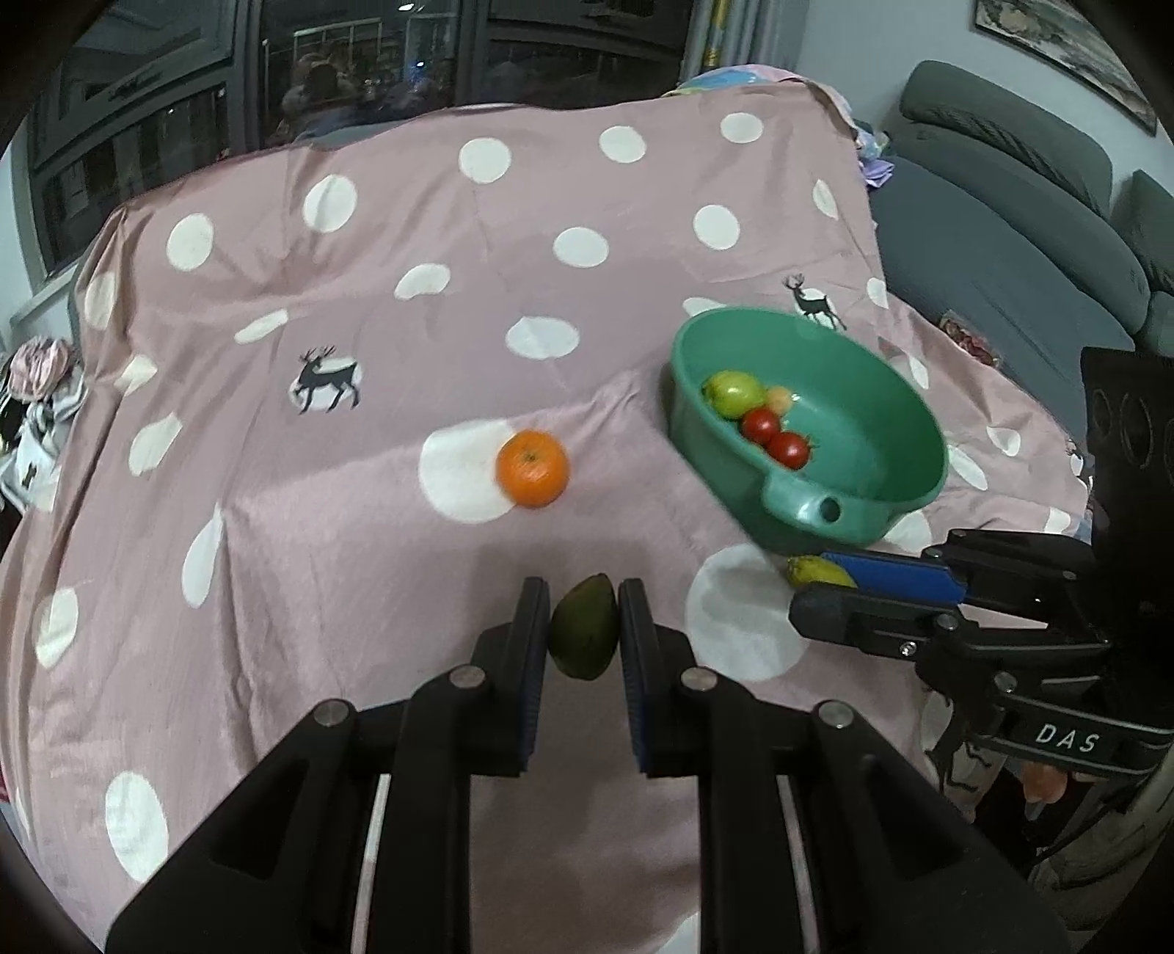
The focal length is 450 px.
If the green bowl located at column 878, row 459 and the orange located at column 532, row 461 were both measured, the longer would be the green bowl.
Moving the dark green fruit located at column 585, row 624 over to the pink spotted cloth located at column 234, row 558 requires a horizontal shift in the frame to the left.
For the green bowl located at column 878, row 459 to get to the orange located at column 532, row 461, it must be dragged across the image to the left.
